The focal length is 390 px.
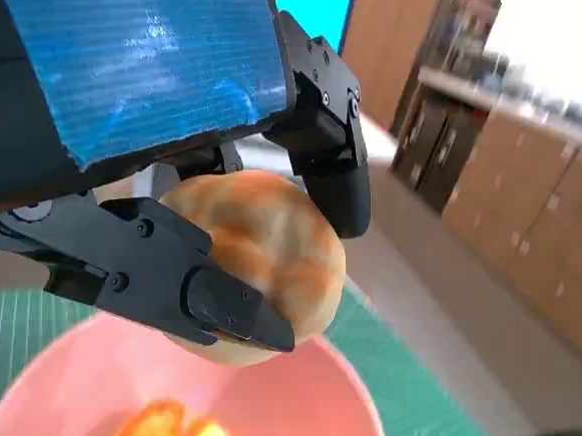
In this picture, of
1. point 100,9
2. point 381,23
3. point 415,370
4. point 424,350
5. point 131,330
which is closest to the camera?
point 100,9

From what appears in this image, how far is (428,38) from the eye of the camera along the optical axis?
112.02 inches

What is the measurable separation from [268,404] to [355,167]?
20.3 cm

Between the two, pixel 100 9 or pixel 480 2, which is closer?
pixel 100 9

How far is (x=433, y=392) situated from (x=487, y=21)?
2768 mm

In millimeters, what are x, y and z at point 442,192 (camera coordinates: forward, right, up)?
(2553, 988, 164)

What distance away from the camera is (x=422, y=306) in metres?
1.663

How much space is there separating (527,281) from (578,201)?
0.436 meters

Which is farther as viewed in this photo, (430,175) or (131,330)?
(430,175)

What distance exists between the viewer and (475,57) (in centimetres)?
254.7

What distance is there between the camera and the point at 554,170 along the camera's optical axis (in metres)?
1.859

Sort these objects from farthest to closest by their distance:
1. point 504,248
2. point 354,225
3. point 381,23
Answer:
point 381,23, point 504,248, point 354,225

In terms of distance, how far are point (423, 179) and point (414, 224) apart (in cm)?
48.6

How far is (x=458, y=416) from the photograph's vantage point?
14.06 inches

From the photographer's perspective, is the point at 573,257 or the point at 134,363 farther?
the point at 573,257

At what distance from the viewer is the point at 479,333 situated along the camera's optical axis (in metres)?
1.595

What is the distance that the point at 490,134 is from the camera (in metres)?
2.232

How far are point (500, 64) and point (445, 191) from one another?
837 millimetres

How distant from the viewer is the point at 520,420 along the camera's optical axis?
4.082 feet

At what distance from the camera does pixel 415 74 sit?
2908 millimetres

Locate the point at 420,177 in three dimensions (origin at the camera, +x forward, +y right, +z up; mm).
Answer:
(2769, 913, 283)

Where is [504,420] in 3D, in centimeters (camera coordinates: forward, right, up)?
(122.9, 68.6, -65.1)

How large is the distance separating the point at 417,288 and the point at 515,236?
0.656 metres
